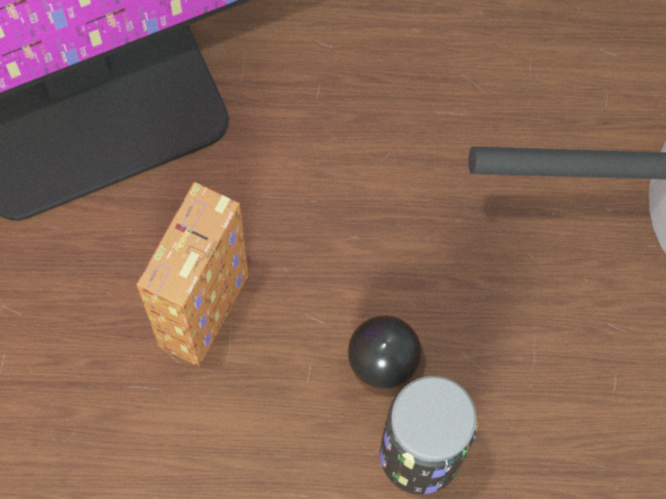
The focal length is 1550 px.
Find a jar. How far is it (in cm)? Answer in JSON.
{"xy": [427, 434], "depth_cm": 112.9}
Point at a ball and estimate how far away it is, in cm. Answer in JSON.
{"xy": [385, 352], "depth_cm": 124.1}
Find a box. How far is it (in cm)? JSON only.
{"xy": [195, 274], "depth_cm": 113.0}
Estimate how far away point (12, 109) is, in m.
1.35
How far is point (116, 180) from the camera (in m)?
1.34
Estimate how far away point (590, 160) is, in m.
1.22
